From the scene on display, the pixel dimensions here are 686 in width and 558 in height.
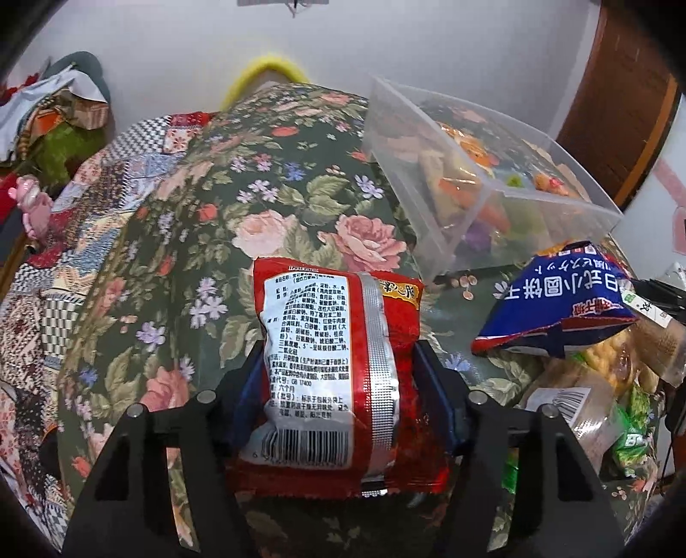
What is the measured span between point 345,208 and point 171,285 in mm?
138

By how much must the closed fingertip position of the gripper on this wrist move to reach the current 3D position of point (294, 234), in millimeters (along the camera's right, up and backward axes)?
(-32, 63, -36)

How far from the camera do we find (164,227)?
20.6 cm

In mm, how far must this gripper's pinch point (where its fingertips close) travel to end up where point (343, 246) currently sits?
66

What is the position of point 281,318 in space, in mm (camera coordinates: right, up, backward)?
(-24, -15, -96)

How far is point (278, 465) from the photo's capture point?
0.071 meters

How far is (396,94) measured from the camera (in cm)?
15.2

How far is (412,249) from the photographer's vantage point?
0.172 meters

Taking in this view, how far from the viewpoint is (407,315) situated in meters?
0.114

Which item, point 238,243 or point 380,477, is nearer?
point 380,477

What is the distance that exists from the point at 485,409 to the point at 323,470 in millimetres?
58

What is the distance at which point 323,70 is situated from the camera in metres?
0.999

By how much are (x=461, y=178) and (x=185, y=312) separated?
0.158m

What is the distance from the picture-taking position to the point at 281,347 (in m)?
0.088

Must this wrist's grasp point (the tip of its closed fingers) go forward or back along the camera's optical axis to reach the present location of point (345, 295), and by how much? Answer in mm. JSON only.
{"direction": "back", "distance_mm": 25}

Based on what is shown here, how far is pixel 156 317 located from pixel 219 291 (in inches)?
2.87

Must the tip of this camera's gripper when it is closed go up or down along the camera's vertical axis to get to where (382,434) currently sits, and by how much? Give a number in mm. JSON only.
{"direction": "down", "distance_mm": 19}

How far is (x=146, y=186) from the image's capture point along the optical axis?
525mm

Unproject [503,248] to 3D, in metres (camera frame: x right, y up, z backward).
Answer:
(0.101, 0.019, -0.145)

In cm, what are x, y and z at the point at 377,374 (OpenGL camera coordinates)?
(1.1, -3.4, -8.6)

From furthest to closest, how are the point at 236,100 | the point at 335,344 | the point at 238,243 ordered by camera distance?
the point at 236,100, the point at 238,243, the point at 335,344

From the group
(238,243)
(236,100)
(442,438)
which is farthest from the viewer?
(236,100)

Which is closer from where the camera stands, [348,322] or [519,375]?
[348,322]

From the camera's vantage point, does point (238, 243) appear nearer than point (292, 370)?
No

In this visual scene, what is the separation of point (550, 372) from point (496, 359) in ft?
0.133

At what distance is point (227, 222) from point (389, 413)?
5.89 inches

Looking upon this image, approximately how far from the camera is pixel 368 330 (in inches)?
3.83
